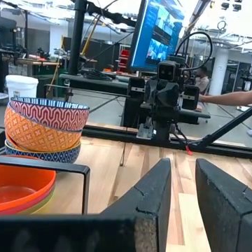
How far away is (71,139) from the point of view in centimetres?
38.0

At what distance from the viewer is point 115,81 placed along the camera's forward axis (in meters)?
1.242

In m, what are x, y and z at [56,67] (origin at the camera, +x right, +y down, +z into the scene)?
(-1.393, -1.210, 4.986)

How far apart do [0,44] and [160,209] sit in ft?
15.596

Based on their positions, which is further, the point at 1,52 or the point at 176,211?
the point at 1,52

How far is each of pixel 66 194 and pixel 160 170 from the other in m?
0.322

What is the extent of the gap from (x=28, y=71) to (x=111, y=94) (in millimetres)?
4074

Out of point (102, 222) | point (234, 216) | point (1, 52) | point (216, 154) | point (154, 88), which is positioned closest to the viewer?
point (102, 222)

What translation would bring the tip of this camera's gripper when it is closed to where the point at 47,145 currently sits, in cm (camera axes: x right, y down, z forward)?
(-14.2, 1.0, 25.4)

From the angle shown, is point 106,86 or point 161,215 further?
point 106,86

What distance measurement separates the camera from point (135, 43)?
1007mm

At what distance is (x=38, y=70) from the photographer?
488.8 cm

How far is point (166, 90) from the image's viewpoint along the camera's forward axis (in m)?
0.536

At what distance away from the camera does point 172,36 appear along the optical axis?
1.337 m

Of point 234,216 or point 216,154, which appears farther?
point 216,154

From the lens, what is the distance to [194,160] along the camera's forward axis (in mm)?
663

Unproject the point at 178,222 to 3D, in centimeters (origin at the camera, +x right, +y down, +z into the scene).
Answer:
(9.3, 17.0, 38.6)

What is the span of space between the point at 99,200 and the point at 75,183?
6.6cm

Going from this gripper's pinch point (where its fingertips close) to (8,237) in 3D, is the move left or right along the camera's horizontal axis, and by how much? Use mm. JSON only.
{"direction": "left", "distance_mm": 47}

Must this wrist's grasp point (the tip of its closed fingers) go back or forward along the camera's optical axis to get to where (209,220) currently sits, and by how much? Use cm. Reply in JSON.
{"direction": "back", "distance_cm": 2.8}

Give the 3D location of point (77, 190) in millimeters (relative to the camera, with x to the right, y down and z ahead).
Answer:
(-78, 107, 392)

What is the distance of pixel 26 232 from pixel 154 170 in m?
0.058

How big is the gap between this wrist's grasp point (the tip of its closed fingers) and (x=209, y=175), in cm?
2.5

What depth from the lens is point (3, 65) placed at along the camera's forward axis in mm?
4427

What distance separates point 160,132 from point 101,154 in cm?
26.5

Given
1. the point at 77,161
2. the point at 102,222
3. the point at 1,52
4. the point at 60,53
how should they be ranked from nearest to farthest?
the point at 102,222, the point at 77,161, the point at 1,52, the point at 60,53

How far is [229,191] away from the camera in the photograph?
6.7 centimetres
